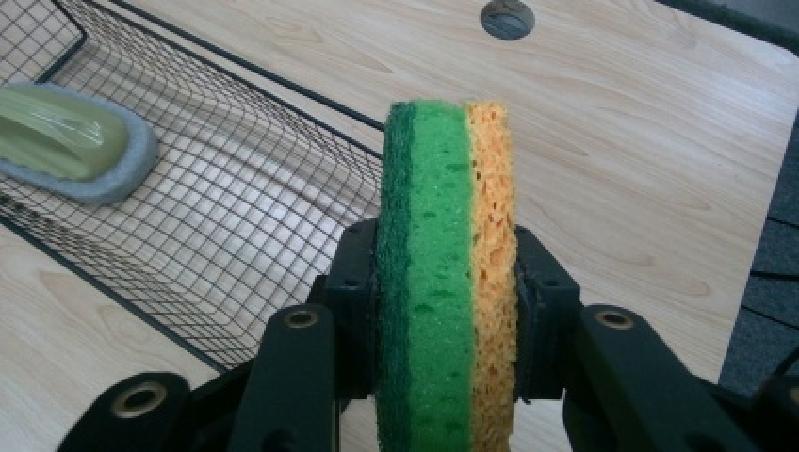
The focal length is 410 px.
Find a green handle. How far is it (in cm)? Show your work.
Position in the image: (63, 136)
Edge pixels: (47, 172), (70, 96)
Apparent size = sqrt((70 - 47)^2 + (172 - 96)^2) = 79 px
Physical size: about 5.8 cm
Distance from the camera = focal length * physical size / apparent size = 410 * 5.8 / 79 = 30.1 cm
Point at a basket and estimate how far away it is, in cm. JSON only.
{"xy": [210, 249], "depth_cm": 30.2}
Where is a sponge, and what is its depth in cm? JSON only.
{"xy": [445, 226], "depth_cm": 7.5}
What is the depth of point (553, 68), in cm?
35.3
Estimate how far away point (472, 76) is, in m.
0.351
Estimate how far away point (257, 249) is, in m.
0.302
